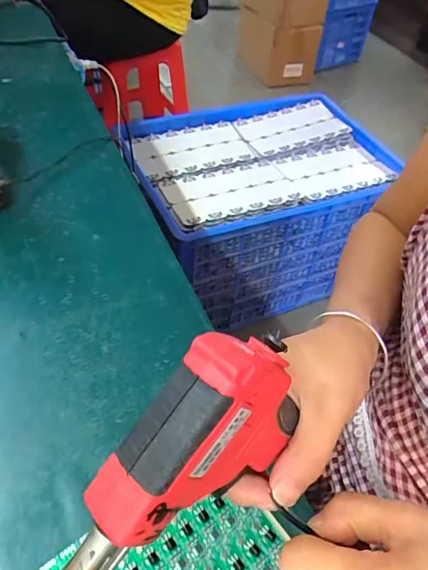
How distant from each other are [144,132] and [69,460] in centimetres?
102.9

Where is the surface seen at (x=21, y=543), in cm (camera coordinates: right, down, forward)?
(-12.6, 17.0, 27.5)

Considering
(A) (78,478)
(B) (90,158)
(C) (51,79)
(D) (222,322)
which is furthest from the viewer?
(D) (222,322)

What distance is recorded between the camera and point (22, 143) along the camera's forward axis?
0.551 m

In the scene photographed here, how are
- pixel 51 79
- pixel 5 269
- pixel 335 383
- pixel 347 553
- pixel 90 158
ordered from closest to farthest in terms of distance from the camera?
pixel 347 553, pixel 335 383, pixel 5 269, pixel 90 158, pixel 51 79

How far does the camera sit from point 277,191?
1.067 m

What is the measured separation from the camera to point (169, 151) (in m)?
1.142

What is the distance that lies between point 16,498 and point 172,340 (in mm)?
163

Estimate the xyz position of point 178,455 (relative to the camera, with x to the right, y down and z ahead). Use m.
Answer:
(-0.013, 0.061, 0.149)

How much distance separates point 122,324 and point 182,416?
9.62 inches

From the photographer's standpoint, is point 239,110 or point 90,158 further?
point 239,110

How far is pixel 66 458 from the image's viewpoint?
1.024ft

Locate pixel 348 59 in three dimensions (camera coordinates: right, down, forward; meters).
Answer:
(0.796, -1.327, 2.564)

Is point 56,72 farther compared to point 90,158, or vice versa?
point 56,72

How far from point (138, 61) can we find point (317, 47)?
1.346 meters

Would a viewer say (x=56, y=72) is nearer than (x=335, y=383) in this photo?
No

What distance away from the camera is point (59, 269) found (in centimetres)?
43.0

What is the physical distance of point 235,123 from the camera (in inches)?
49.30

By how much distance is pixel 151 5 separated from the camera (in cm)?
128.5

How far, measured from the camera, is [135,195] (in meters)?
0.498

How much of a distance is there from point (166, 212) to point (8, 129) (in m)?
0.406

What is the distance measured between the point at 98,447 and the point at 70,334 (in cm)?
10.8

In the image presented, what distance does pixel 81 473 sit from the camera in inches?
11.96
